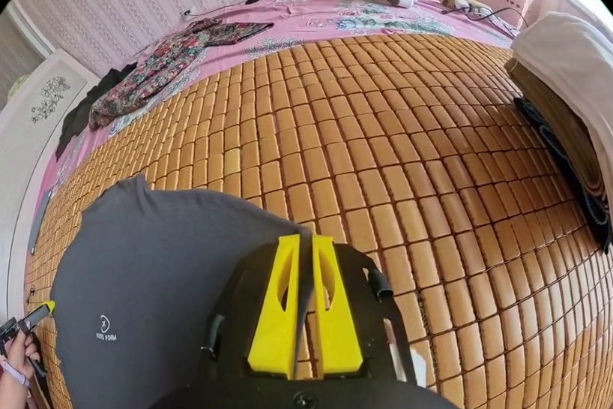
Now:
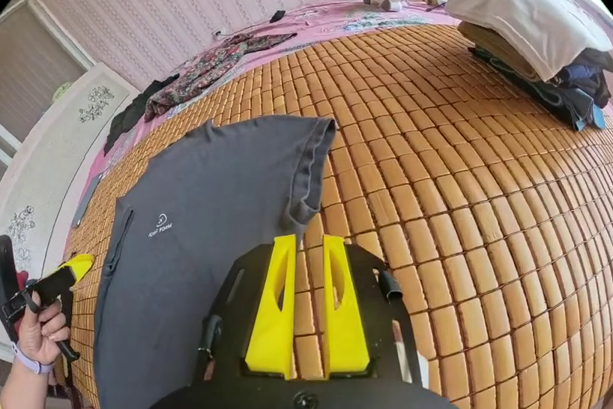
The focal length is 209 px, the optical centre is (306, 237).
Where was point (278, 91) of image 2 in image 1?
[234, 137]
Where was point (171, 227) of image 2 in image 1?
[118, 347]
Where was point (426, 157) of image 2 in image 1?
[444, 340]
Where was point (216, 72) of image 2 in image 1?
[165, 75]
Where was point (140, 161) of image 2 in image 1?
[79, 202]
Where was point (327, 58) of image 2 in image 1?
[312, 77]
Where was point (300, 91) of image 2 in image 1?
[266, 145]
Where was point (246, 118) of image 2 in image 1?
[187, 184]
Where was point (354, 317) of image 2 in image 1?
moved
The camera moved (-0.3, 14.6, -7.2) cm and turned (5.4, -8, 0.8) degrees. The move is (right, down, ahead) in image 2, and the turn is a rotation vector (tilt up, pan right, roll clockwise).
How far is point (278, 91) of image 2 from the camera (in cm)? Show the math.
In image 1: (234, 137)
Lens distortion: too large to triangulate
Depth by eye ≈ 28.4 cm
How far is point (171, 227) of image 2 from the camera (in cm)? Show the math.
In image 1: (118, 347)
Lens distortion: too large to triangulate
Depth by eye ≈ 23.6 cm
